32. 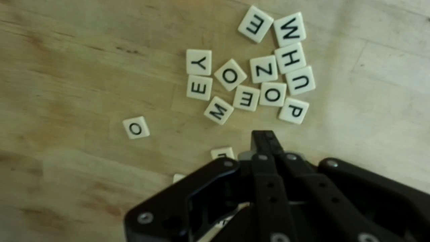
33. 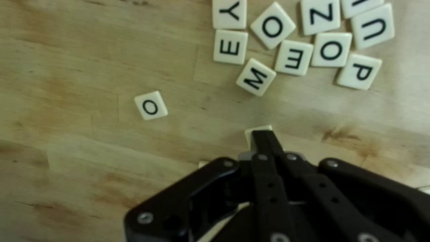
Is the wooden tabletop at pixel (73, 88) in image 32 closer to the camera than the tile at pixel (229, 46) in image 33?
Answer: no
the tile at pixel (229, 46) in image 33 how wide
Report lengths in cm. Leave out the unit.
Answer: 1.9
